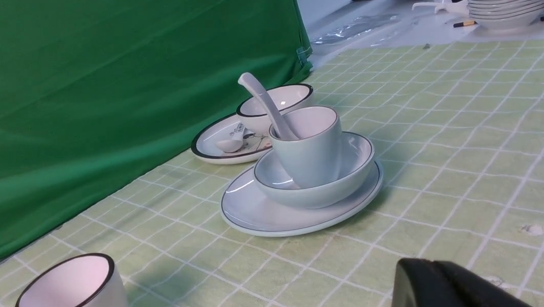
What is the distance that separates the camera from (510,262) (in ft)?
1.177

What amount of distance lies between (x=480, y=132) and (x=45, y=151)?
0.544 metres

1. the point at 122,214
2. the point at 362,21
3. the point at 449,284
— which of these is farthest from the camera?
the point at 362,21

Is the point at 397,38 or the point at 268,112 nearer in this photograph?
the point at 268,112

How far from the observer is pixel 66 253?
53.6cm

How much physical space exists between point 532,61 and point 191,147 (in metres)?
0.516

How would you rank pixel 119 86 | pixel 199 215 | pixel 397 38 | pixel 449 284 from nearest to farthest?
pixel 449 284 → pixel 199 215 → pixel 119 86 → pixel 397 38

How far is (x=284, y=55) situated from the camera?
0.895m

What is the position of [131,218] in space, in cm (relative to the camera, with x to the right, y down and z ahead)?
(-17.7, 8.2, 57.6)

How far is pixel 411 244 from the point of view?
405mm

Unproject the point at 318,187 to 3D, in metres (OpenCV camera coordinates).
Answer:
(0.043, 0.031, 0.428)

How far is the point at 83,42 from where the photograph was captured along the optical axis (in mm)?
629

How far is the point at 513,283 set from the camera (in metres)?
0.339

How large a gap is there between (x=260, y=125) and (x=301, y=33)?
36.5cm

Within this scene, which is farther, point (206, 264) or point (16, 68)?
point (16, 68)

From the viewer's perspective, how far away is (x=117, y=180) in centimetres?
66.4

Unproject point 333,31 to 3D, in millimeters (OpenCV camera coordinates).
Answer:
(156, -308, 1193)

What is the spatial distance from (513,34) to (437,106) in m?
0.294

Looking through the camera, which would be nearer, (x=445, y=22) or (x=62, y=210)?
(x=62, y=210)

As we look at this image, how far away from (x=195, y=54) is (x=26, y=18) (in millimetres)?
254

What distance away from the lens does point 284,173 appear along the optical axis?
501 mm

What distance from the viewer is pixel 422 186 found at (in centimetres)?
48.0

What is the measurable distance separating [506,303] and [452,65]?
0.760 m
